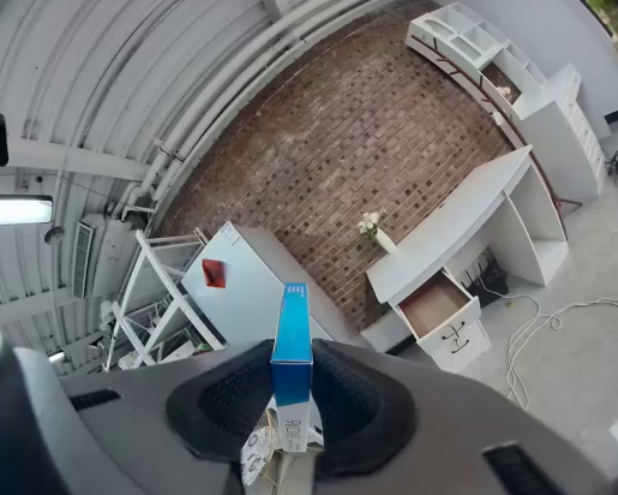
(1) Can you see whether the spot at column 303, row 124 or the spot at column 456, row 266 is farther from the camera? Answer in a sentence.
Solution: The spot at column 303, row 124 is the more distant one.
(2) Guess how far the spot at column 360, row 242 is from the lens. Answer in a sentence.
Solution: It's about 4.4 ft away.
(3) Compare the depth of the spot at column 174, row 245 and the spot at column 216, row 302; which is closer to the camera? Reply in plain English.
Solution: The spot at column 216, row 302, by the look of it.
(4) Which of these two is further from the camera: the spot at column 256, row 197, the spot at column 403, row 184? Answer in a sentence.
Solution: That would be the spot at column 256, row 197.
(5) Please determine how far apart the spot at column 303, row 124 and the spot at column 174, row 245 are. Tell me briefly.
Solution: Roughly 4.6 ft.
